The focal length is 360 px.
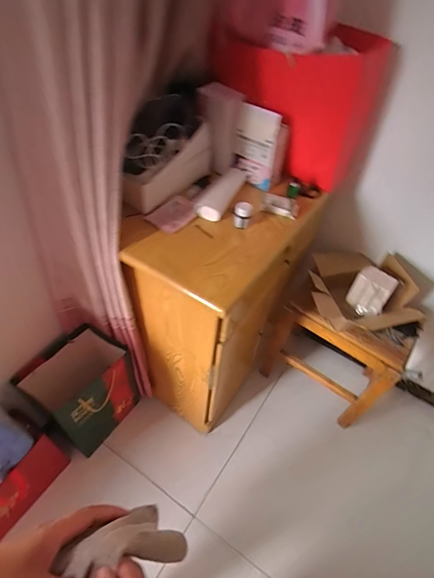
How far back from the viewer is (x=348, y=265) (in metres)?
1.065

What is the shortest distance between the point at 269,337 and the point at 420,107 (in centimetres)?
72.0

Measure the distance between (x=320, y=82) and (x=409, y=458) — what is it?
3.923ft

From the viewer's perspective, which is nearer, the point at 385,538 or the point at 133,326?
the point at 133,326

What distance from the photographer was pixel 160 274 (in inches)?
27.07

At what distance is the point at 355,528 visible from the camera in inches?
43.78

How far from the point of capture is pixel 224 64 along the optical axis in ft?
2.619

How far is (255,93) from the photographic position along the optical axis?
2.385 feet

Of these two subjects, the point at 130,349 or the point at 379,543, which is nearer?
the point at 130,349

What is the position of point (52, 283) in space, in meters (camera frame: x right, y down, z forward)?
(-0.379, -0.014, 0.832)

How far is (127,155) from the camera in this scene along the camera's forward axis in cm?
70.1

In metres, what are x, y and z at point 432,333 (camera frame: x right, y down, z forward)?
(0.675, 0.141, 1.132)

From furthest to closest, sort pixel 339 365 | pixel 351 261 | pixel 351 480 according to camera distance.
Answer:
pixel 339 365
pixel 351 480
pixel 351 261

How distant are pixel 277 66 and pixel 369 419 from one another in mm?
1190

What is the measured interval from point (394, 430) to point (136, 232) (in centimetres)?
114.9

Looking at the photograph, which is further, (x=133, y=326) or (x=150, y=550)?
(x=133, y=326)

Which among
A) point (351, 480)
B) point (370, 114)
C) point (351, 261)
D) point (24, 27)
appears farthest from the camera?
point (351, 480)

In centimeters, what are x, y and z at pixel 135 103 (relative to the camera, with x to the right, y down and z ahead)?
(-14.7, -33.5, 65.1)

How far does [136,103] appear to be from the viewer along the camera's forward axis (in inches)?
25.79

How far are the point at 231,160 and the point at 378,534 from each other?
1178mm

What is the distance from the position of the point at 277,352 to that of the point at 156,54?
2.870 feet

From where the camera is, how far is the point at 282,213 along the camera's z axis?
30.96 inches

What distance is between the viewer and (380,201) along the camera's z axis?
3.182 feet
